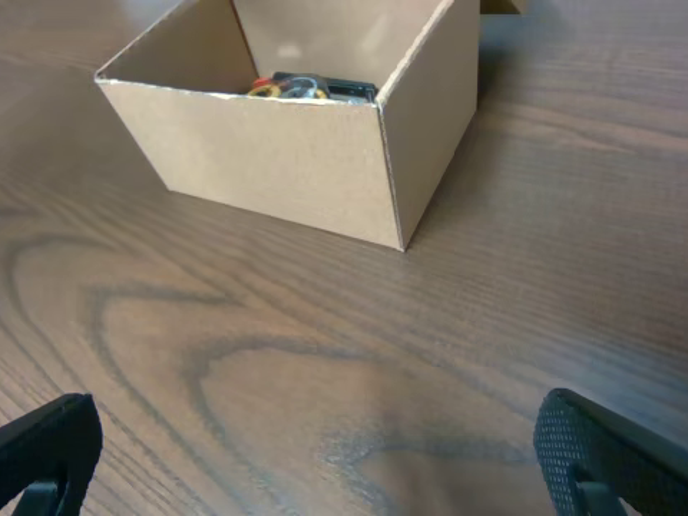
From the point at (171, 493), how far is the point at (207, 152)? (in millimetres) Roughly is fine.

183

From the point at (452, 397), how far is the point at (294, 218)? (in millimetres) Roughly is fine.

145

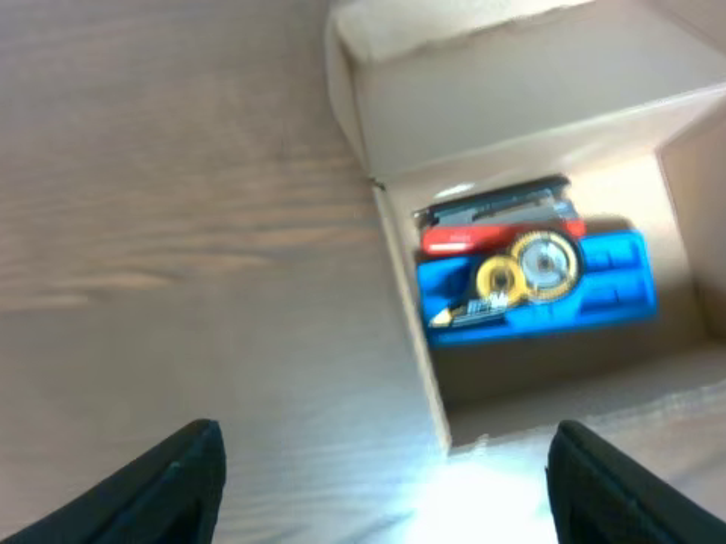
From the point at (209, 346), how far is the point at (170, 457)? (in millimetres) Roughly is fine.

283

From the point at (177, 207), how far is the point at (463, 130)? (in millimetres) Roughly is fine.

216

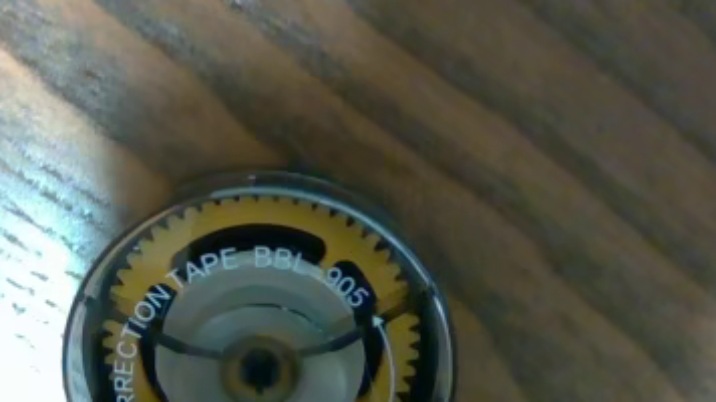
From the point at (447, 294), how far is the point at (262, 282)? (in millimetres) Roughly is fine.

30

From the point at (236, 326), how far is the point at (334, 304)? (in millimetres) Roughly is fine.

12

